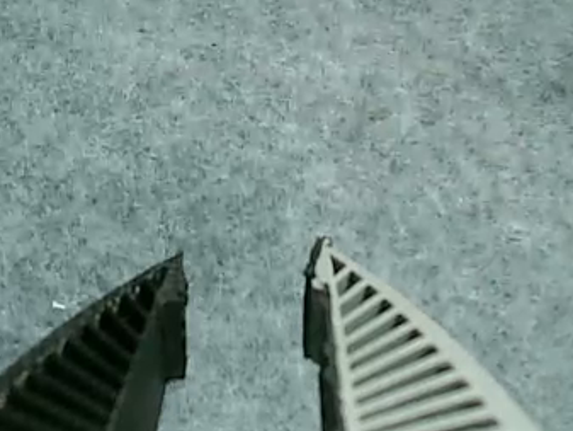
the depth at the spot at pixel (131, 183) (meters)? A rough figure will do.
approx. 0.18 meters

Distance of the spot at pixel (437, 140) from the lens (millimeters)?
approx. 192 millimeters

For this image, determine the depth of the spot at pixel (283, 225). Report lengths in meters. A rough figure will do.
approx. 0.18 meters

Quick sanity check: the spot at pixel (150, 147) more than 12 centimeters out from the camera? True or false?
true

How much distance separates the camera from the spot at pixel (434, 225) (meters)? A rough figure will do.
approx. 0.18 meters

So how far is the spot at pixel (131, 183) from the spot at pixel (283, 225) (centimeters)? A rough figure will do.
approx. 4 centimeters

